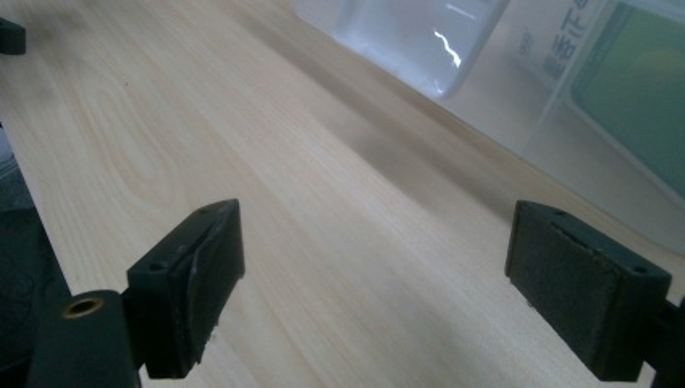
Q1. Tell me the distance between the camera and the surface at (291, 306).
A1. Roughly 16.0 cm

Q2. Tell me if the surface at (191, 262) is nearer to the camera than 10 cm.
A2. Yes

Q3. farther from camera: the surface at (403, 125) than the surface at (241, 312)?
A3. Yes

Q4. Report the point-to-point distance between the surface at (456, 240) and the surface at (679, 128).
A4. Roughly 11.3 cm

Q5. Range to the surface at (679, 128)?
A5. Roughly 16.0 cm

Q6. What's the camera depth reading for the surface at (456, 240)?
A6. Roughly 16.5 cm

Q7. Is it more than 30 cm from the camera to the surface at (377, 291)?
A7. No

